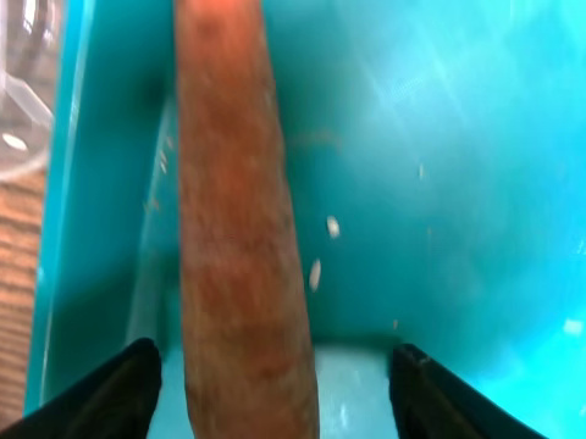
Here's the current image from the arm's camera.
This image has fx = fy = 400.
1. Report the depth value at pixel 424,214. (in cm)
9.1 cm
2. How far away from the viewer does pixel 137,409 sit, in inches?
3.1 in
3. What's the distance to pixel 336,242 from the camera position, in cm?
9.2 cm
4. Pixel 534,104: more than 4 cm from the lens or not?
yes
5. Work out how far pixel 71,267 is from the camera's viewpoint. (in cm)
8.2 cm
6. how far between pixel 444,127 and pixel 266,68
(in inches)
1.6 in
